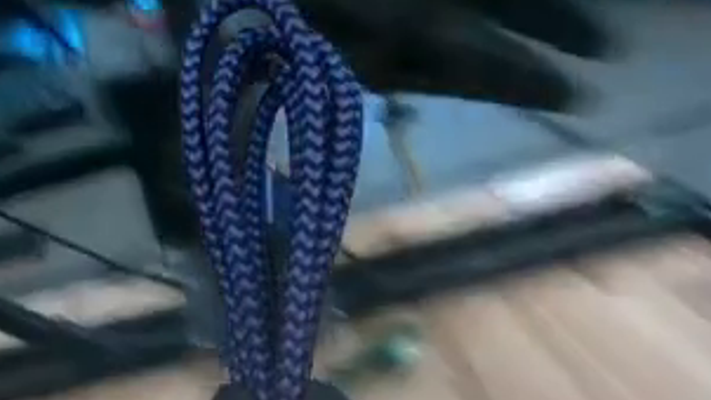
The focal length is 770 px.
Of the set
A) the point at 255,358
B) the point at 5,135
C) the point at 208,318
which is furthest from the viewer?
the point at 5,135

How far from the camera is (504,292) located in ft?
2.117

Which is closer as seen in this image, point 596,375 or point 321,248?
point 321,248

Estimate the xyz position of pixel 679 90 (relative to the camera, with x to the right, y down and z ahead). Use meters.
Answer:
(1.257, -0.419, 3.448)

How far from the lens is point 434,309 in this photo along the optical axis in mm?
635

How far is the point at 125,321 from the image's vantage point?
64.1cm

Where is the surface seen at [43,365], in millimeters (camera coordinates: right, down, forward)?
(-259, 137, 591)

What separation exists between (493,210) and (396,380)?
255 millimetres

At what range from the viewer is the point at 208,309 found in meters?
0.632

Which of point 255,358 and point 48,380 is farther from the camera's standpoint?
point 48,380

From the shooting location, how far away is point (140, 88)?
1022 millimetres

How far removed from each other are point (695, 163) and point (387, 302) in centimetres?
242.8

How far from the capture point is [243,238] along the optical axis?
0.104 m

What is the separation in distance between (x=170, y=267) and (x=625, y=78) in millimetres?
3298

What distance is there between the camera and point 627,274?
0.649 metres

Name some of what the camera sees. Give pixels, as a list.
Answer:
- looped blue braided cable (271,118)

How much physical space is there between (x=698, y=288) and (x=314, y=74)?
0.579 metres

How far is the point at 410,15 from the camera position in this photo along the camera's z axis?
247mm
